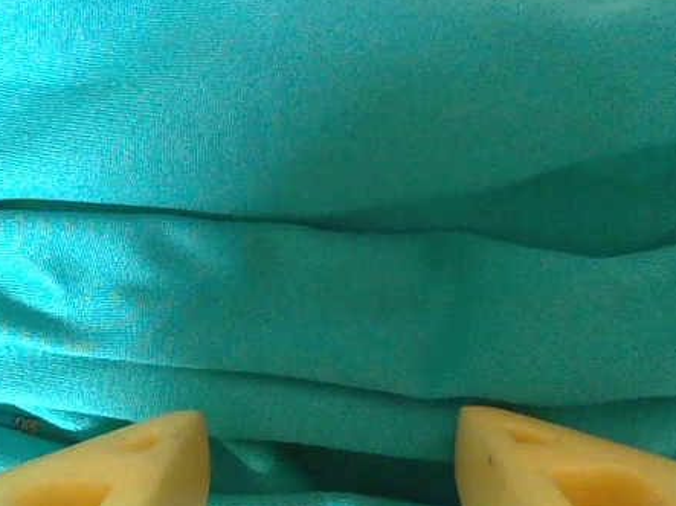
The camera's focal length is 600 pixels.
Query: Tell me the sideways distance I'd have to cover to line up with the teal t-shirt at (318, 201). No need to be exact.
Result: Left 2 mm.
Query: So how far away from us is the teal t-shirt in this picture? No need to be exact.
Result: Roughly 90 mm.
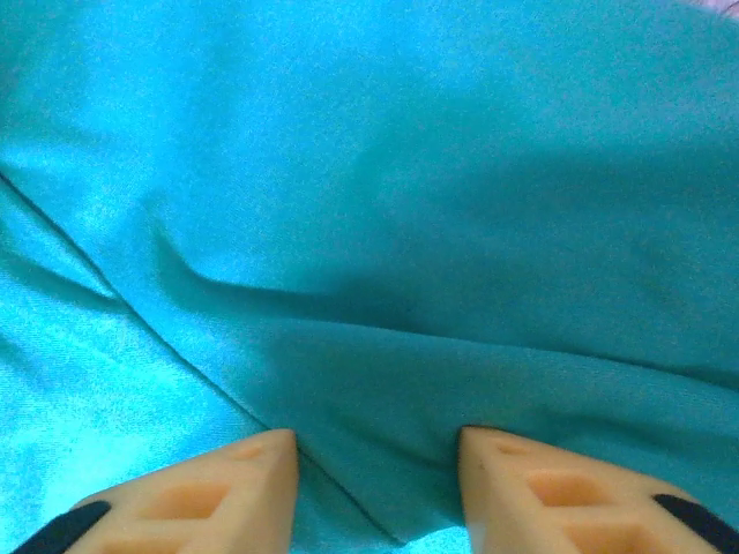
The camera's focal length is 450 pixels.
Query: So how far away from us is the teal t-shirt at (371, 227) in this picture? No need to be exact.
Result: Roughly 91 mm.
